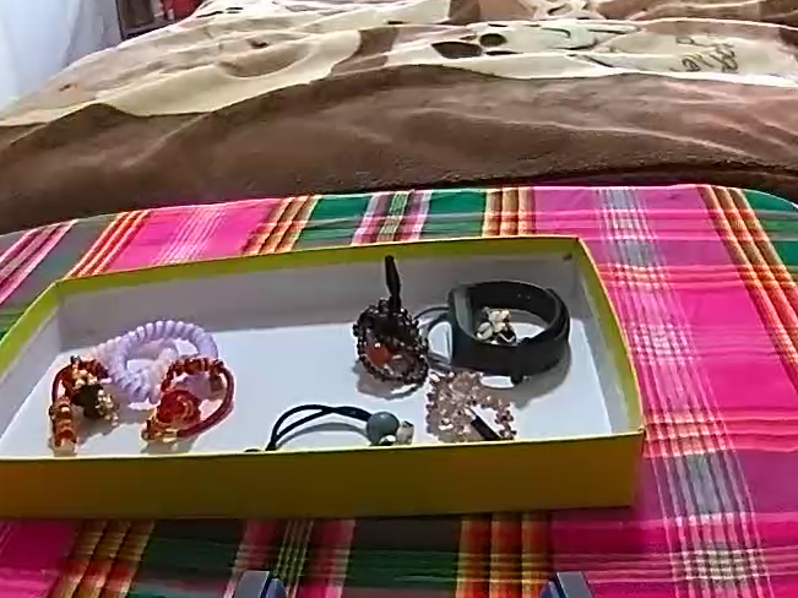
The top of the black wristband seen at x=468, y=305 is 23 mm above the table.
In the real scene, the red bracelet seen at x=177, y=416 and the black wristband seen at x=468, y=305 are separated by 134 mm, point to point.
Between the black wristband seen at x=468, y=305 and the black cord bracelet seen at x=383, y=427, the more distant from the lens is the black wristband.
